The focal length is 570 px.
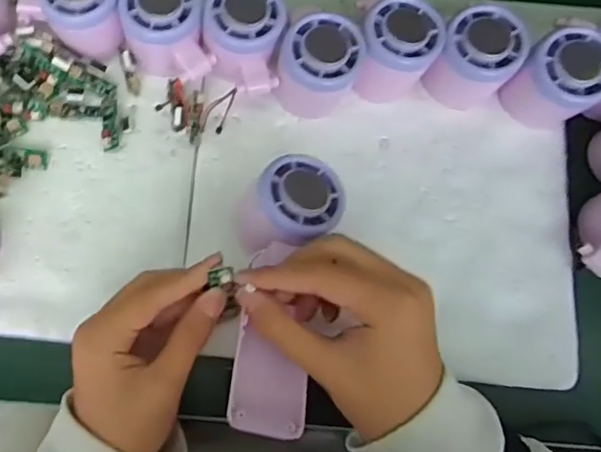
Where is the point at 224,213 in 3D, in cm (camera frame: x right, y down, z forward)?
(-5.6, -0.9, 40.6)

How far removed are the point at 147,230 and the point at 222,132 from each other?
91 mm

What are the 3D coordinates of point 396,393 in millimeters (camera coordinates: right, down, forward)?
(48, 87, 311)

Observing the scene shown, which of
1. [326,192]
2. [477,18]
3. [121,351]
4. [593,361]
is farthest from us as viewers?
[593,361]

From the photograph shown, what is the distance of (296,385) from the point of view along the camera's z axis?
1.070 feet

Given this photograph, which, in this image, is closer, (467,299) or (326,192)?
(326,192)

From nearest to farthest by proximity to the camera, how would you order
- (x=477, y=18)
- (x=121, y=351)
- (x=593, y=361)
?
(x=121, y=351), (x=477, y=18), (x=593, y=361)

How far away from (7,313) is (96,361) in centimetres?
9.4

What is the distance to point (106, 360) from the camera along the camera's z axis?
1.032 ft

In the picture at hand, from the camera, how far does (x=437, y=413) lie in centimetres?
33.3

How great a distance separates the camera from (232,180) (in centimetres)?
41.2

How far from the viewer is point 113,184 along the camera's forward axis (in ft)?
1.289

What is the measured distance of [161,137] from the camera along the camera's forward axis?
0.410m

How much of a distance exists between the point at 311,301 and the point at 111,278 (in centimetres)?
13.7

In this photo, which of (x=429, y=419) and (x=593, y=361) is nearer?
(x=429, y=419)

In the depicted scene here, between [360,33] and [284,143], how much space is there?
9.1 cm

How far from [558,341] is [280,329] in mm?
210

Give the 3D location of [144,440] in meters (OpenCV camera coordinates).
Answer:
(-0.090, 0.123, 0.319)

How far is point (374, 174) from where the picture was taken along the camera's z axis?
0.435 meters

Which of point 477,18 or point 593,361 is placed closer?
point 477,18

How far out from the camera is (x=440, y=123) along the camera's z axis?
450 millimetres

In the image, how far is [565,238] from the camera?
1.451 ft

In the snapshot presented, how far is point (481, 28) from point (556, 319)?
20.4 centimetres
